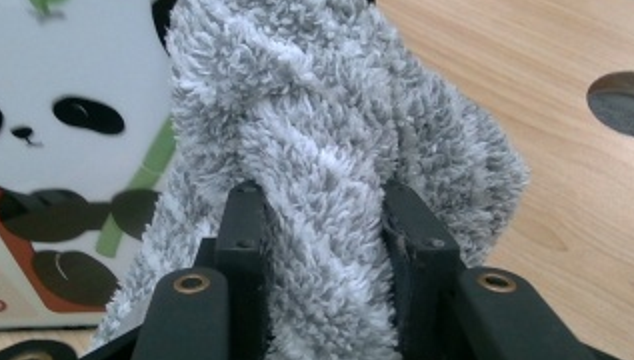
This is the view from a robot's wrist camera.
**Question:** Using depth, how far is the point at (29,41) from the point at (367,45)? Round it.
**Answer:** Close to 9 centimetres.

**Question:** Depth to the point at (367,45), please. Round it.
**Answer:** 9 centimetres, roughly.

**Question:** Between the point at (185,319) and the point at (501,51), which is at greater depth?
**Answer:** That would be the point at (501,51).

